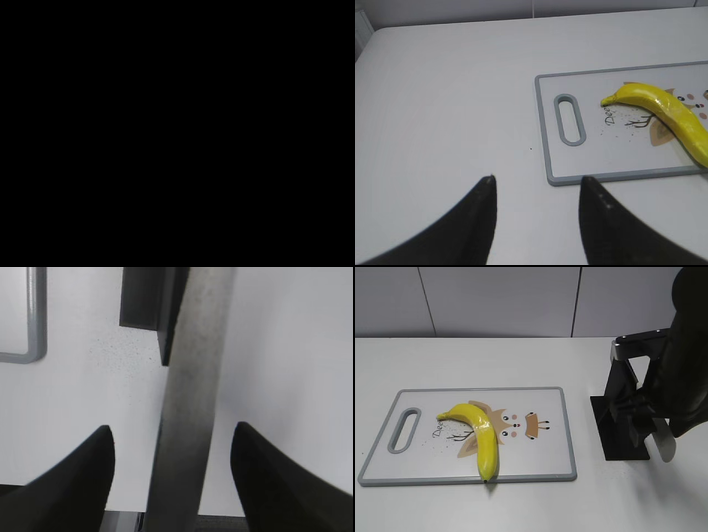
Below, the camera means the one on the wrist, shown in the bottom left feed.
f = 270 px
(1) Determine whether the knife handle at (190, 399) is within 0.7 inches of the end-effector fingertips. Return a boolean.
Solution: False
